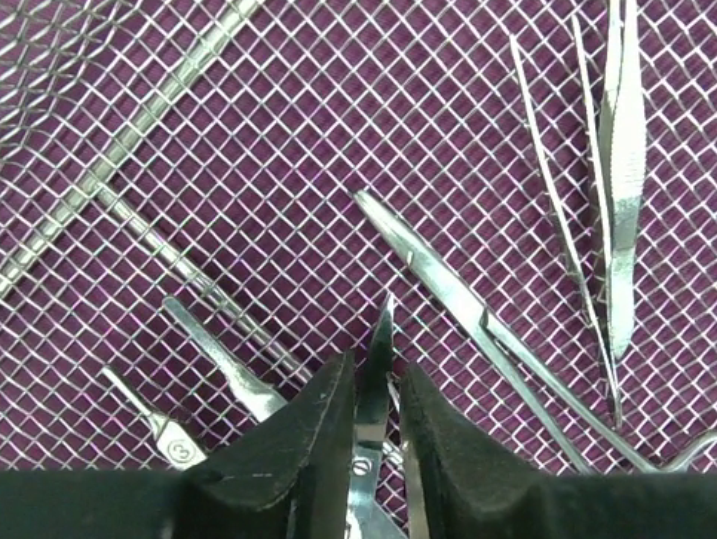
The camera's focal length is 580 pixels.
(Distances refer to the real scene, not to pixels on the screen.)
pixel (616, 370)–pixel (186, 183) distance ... 11.8 cm.
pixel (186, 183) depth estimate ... 14.0 cm.
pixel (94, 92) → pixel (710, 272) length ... 15.9 cm.
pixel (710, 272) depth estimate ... 14.9 cm.
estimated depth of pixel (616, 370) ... 14.8 cm.
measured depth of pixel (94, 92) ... 13.6 cm.
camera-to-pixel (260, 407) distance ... 15.2 cm.
